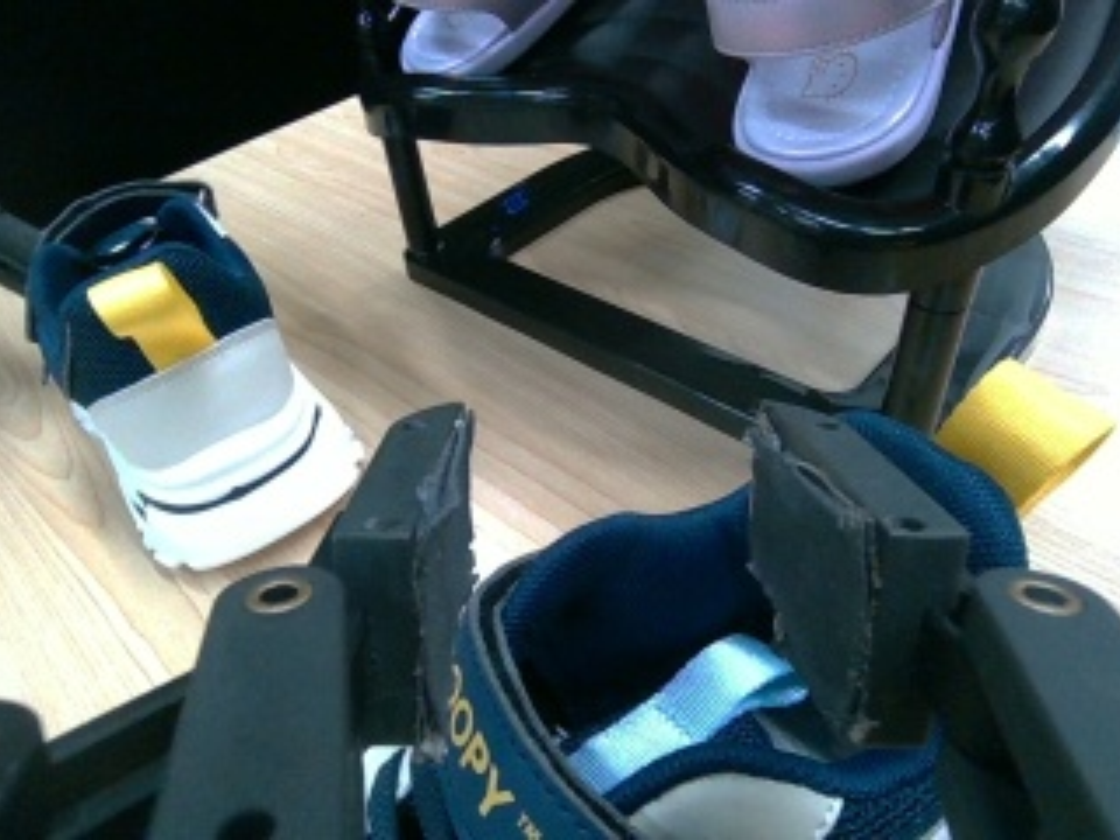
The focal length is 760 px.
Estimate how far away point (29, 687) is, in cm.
24.2
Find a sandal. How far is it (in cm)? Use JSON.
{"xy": [834, 110], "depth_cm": 20.4}
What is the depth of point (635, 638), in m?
0.168
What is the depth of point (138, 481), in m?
0.256
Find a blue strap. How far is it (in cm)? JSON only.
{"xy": [736, 680], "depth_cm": 15.7}
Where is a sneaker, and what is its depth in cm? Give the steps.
Location: (232, 446)
Edges: (80, 205), (277, 536)
Size in the image = √((277 - 80)² + (536 - 205)²) = 385 px
Real size ≈ 13.8 cm
Depth = focal length × real size / size in the image = 760 × 13.8 / 385 = 27.2 cm
